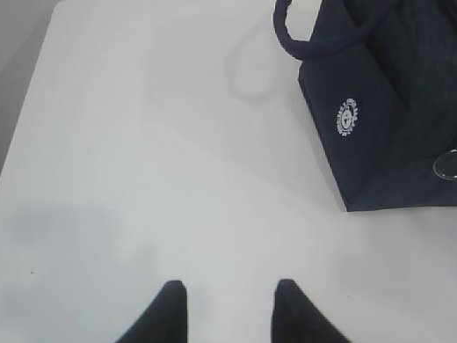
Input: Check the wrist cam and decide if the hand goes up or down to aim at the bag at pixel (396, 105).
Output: up
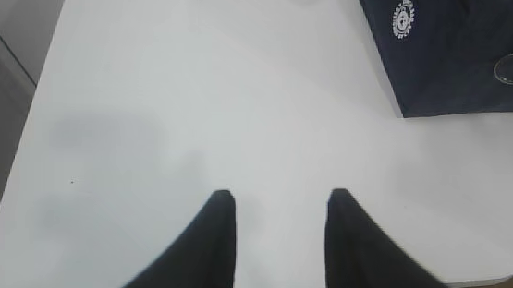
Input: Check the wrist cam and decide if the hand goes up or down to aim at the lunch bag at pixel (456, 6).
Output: up
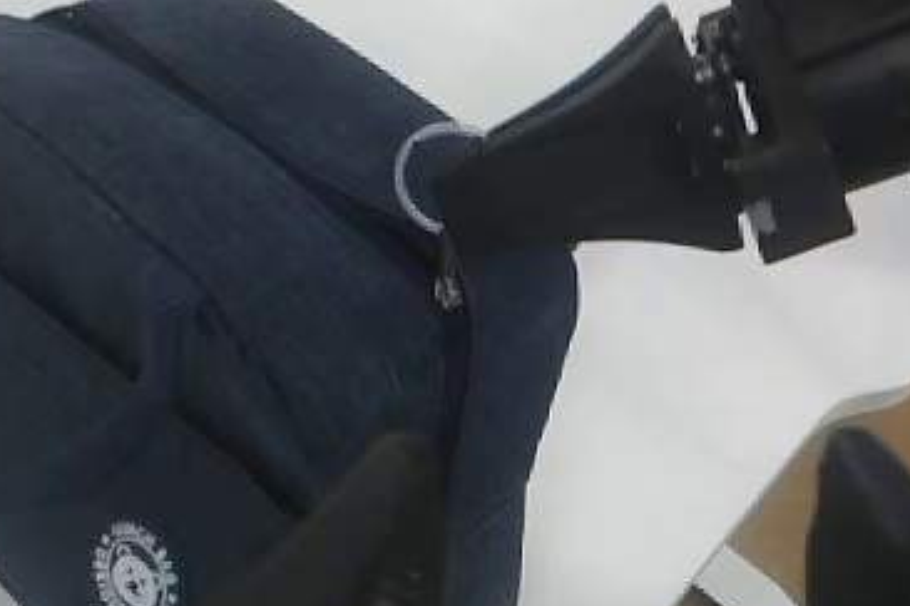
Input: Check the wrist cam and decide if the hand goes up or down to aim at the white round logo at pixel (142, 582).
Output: down
